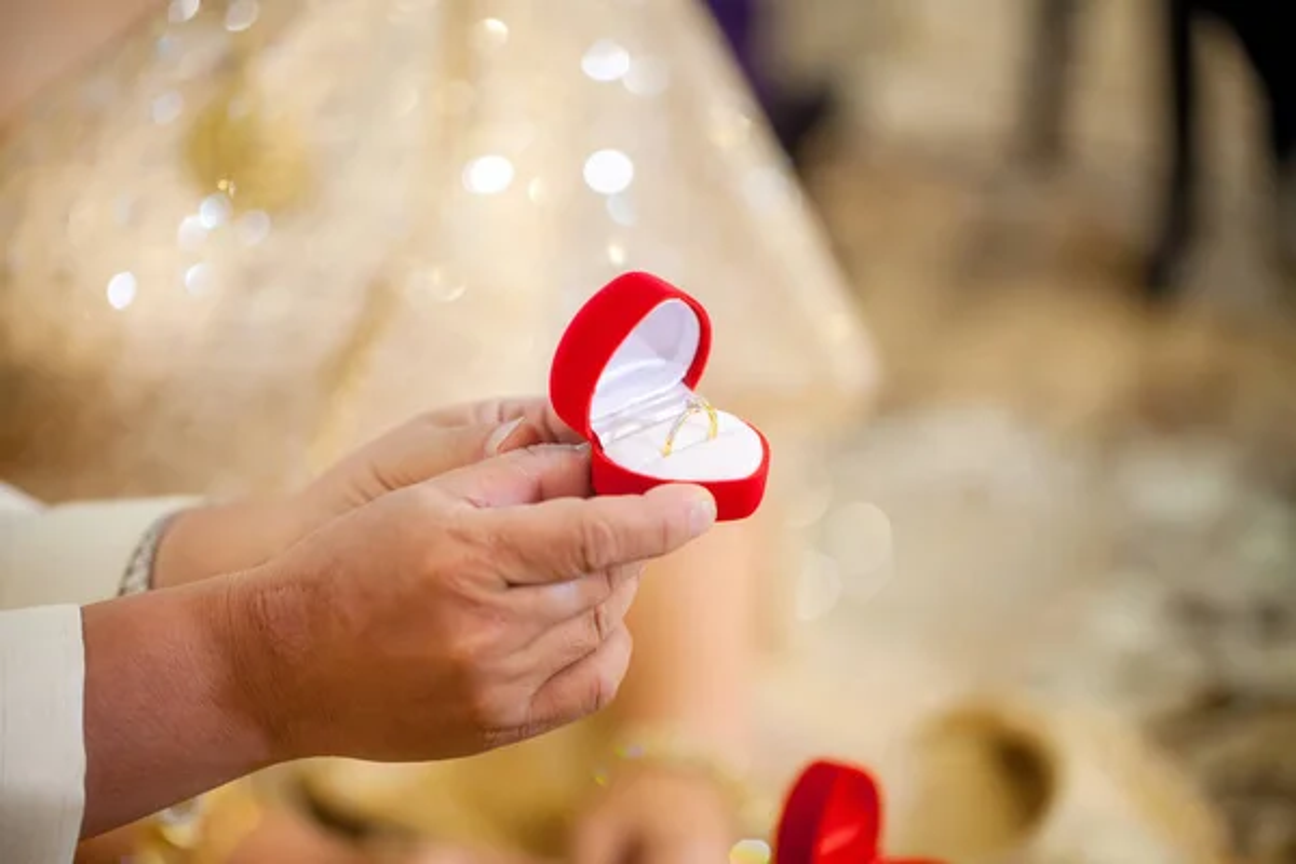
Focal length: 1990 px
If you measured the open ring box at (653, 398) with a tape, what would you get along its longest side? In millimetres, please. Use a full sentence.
At its longest, the open ring box at (653, 398) measures roughly 71 millimeters.
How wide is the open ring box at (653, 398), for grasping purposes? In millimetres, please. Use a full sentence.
Edge to edge, the open ring box at (653, 398) spans 41 millimeters.
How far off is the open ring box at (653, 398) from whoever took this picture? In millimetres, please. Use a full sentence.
The camera sees the open ring box at (653, 398) at a depth of 559 millimeters.
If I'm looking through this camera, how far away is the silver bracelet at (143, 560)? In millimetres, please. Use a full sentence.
The depth of the silver bracelet at (143, 560) is 609 millimeters.
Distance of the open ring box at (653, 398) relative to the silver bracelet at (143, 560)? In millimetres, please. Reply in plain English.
Straight-line distance, the silver bracelet at (143, 560) to the open ring box at (653, 398): 171 millimeters.
